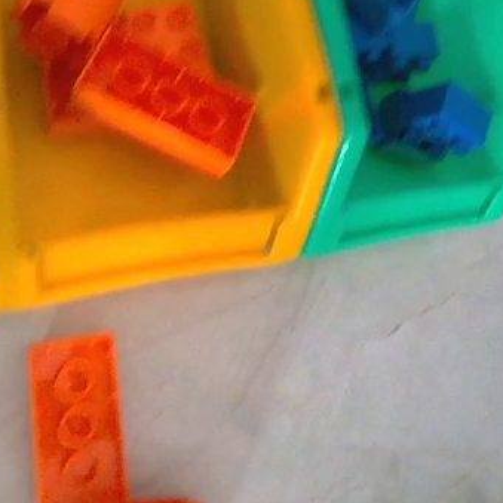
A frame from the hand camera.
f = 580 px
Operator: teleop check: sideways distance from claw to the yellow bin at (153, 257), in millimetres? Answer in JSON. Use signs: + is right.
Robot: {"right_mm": -41}
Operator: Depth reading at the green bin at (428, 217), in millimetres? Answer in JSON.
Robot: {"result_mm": 275}
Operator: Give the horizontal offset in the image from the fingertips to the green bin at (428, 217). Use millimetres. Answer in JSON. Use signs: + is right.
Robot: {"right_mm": 78}
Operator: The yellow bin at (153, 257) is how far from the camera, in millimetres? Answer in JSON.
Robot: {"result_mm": 214}
